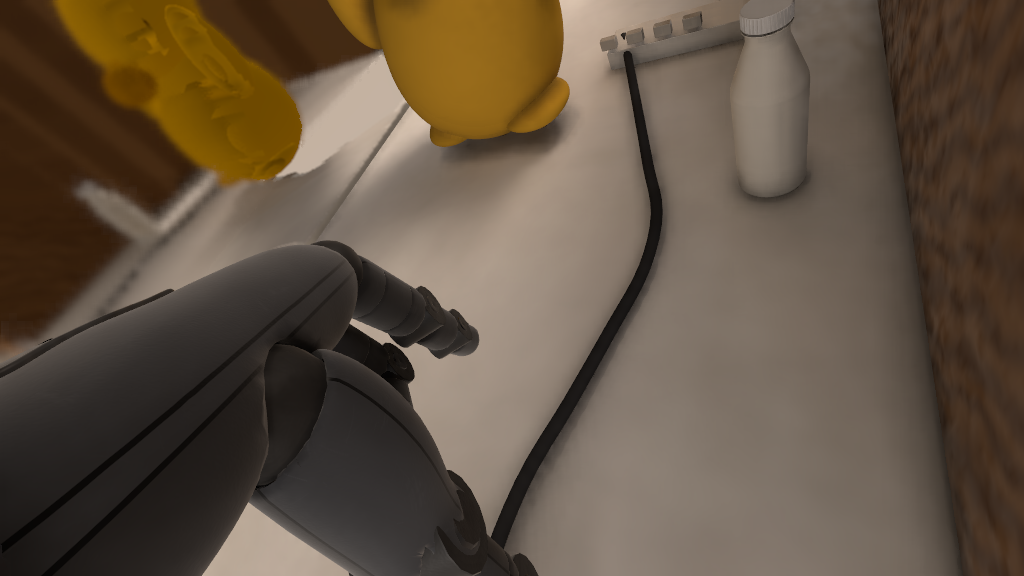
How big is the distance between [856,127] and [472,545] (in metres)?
0.707

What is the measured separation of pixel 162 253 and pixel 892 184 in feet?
3.458

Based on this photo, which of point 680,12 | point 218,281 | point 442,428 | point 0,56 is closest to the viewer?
point 218,281

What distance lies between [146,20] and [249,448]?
1.003 m

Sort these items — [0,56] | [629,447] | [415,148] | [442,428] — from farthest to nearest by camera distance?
[415,148] → [0,56] → [442,428] → [629,447]

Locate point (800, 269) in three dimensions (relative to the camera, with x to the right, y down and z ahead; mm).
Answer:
(314, -20, 502)

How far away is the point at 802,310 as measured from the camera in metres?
0.474

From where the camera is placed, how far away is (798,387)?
17.03 inches

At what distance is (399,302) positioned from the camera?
0.496 ft

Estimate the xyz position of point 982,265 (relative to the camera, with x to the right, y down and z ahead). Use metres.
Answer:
(0.303, -0.014, 0.296)

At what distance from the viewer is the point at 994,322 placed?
0.277 m

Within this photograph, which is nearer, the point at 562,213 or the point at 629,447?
the point at 629,447

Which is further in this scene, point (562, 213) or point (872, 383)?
point (562, 213)

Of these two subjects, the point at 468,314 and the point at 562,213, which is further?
the point at 562,213

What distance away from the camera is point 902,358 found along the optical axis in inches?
16.19

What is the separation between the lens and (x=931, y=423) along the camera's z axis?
0.375m

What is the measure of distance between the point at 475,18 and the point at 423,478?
0.739 meters

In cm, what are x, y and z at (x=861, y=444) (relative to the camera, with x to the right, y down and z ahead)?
(29.3, 13.1, 38.6)

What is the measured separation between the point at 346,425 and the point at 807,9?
995 mm

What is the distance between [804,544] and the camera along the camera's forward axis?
0.363 meters

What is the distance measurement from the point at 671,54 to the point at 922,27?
0.455 m

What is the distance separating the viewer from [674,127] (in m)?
0.733

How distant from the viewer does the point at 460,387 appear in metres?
0.601
